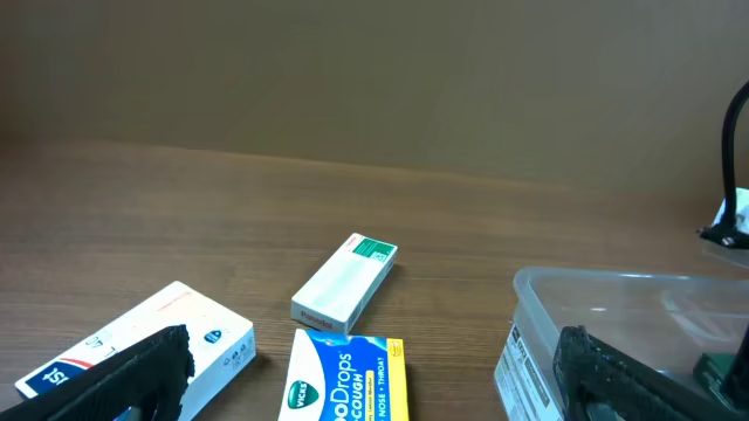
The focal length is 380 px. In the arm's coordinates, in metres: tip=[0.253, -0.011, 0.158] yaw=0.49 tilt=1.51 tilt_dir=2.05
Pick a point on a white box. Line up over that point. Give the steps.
White box: pixel (329, 303)
Where the gripper would land: below the image
Offset right in the image: about -0.016 m
Offset up in the image: about 0.163 m
Image right, in the arm's axes = (cos(yaw), sin(yaw)) = (cos(0.49), sin(0.49)) = (0.882, 0.471)
Image up, in the arm's axes = (-sin(yaw), cos(yaw)) = (-0.471, 0.882)
Move = offset right * image right + offset up * image up = -0.016 * (0.882, 0.471) + 0.163 * (-0.471, 0.882) = (-0.091, 0.136) m
Target = tip + move = (0.253, -0.011) + (-0.091, 0.136) = (0.162, 0.125) m
Distance to move = sqrt((-0.091)^2 + 0.136^2) = 0.164 m
Lined up to begin with (within 0.02 m)? 0.164 >= 0.02, so no
